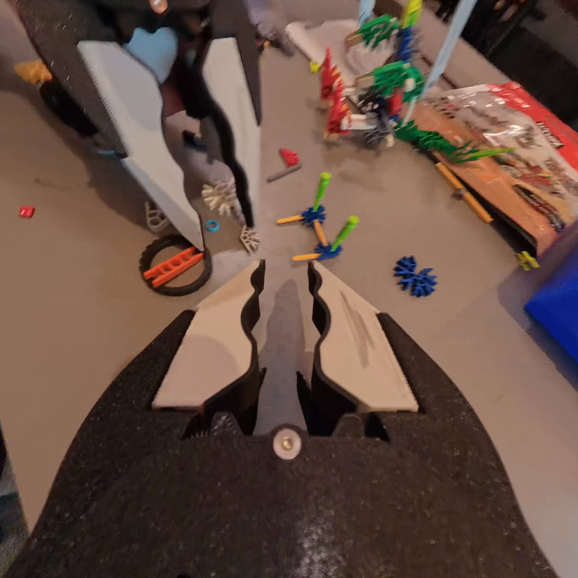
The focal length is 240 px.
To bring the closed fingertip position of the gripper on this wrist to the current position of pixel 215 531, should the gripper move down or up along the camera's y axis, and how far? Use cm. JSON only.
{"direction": "down", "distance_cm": 5.5}

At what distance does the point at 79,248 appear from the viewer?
157 millimetres

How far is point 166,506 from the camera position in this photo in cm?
4.3

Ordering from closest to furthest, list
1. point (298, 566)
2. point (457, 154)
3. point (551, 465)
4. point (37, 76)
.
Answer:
point (298, 566)
point (551, 465)
point (37, 76)
point (457, 154)

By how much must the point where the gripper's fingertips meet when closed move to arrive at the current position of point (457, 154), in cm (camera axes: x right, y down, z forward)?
(18.5, -13.3, 11.5)

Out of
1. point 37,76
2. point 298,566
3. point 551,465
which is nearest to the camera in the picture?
point 298,566

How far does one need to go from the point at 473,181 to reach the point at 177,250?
308 millimetres

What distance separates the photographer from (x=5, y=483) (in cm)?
20.2

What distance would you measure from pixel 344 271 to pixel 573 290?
0.536 feet

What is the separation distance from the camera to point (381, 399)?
0.212ft

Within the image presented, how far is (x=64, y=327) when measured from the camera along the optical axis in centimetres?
13.8

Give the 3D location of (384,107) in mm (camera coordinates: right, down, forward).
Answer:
(97, -184, 246)

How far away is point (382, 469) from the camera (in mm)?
48

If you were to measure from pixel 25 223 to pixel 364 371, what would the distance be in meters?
0.219

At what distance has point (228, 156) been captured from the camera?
6.12 inches

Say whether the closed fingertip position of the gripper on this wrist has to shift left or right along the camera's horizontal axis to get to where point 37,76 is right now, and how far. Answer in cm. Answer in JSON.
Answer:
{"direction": "left", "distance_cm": 20.7}

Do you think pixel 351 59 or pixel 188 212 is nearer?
pixel 188 212

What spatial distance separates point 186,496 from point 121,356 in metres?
0.122

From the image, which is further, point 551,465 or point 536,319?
point 536,319

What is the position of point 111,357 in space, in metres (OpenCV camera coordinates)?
(-0.100, 0.039, 0.137)

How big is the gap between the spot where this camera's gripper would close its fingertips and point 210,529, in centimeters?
12.6

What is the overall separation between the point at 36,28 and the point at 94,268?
0.360ft

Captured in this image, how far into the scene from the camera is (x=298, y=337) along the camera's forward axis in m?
0.166

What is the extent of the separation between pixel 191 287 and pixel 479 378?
0.220 m

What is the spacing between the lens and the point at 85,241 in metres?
0.160

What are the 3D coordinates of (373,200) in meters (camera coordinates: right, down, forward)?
(0.082, -0.087, 0.237)

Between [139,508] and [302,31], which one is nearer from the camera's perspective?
[139,508]
